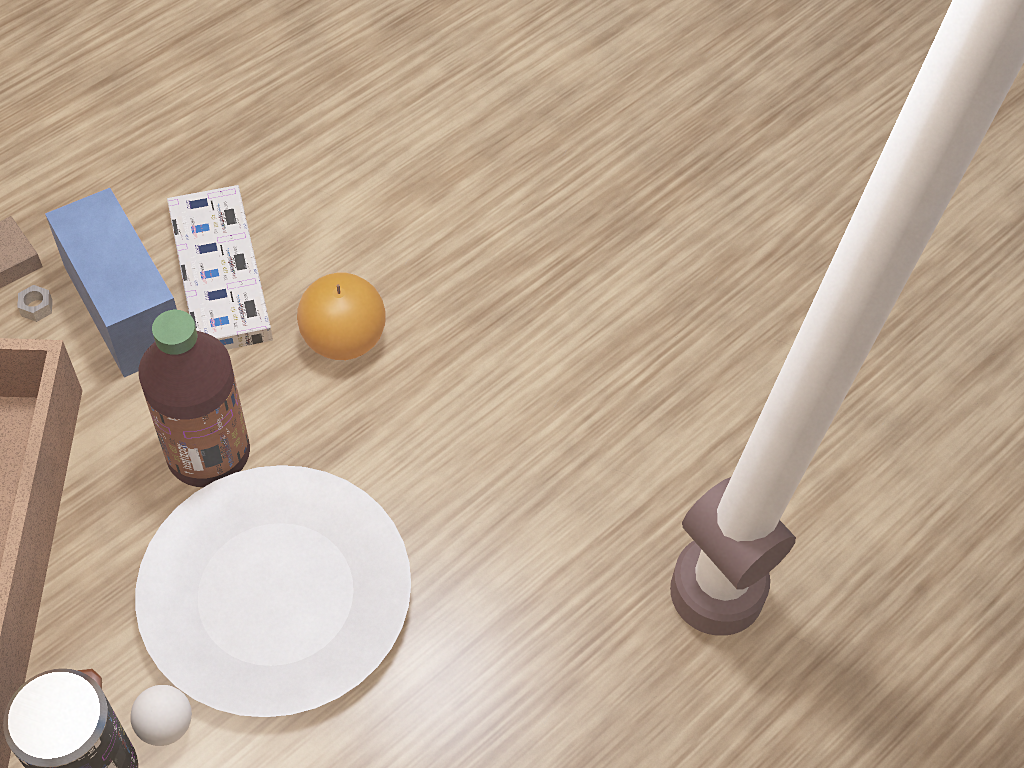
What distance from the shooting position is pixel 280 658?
111.4 cm

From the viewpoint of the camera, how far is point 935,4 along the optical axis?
1.514 metres

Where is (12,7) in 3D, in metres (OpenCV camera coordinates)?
(-0.490, -0.370, 1.468)

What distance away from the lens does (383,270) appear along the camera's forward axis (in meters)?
1.313

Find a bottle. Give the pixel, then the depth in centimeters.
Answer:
(193,401), 108.8 centimeters

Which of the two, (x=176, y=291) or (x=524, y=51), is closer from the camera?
(x=176, y=291)

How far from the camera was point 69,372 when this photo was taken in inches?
47.07

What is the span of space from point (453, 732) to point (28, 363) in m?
0.444

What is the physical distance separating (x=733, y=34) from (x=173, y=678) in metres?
0.828

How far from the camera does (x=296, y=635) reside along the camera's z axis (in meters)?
1.124

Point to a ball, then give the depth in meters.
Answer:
(161,715), 1.049 meters

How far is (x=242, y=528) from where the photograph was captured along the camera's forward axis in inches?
46.01

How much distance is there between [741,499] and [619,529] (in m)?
0.195

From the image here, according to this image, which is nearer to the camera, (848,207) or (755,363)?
(755,363)

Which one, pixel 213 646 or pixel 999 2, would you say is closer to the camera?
pixel 999 2

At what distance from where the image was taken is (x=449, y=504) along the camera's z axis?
1.192 m

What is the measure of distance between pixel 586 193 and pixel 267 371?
0.338 meters

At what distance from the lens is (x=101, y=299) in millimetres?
1195

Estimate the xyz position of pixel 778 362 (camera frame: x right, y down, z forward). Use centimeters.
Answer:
(22.7, -1.8, 127.5)
